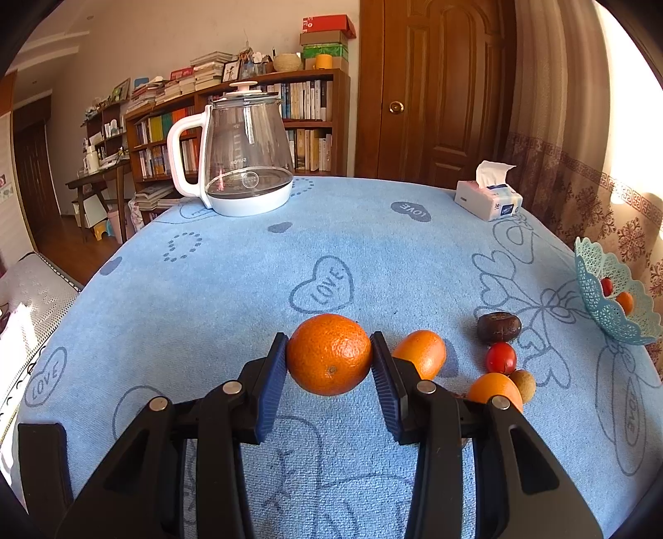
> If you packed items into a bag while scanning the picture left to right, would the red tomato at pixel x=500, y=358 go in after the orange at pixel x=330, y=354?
Yes.
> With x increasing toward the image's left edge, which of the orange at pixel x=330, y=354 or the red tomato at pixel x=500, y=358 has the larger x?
The orange.
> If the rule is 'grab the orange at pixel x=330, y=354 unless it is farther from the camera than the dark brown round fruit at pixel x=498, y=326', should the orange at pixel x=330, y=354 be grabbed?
Yes.
